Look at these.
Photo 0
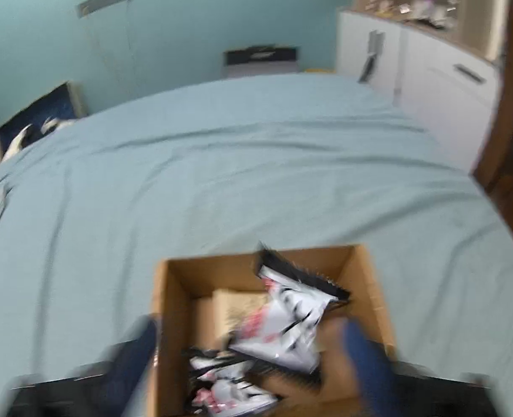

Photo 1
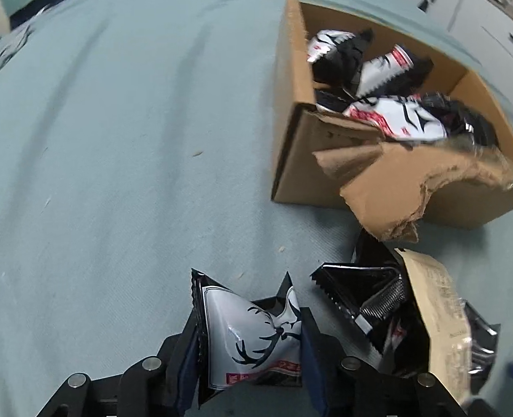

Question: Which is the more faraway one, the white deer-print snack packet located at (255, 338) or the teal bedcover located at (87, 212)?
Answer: the teal bedcover

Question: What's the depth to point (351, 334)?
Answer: 12.2 cm

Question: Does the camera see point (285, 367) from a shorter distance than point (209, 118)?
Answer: yes

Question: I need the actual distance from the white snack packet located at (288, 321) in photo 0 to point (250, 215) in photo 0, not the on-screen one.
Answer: 17.1 cm

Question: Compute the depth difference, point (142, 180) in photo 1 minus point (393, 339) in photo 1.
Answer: 5.0 cm

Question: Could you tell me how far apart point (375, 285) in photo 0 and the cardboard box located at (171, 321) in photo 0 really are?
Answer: 16.6 cm

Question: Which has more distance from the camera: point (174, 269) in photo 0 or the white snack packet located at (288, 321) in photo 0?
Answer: point (174, 269) in photo 0

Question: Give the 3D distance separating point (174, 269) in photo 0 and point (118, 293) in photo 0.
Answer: 10.7 cm

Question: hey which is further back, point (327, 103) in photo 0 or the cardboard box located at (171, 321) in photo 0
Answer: point (327, 103) in photo 0

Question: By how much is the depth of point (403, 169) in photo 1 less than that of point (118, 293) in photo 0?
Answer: 17.5 cm

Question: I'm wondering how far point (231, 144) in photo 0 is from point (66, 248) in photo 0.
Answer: 31.1 cm

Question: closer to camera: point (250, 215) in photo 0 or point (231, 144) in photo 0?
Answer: point (250, 215) in photo 0

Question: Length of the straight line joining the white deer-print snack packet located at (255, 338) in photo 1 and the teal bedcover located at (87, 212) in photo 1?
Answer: 12.5 cm

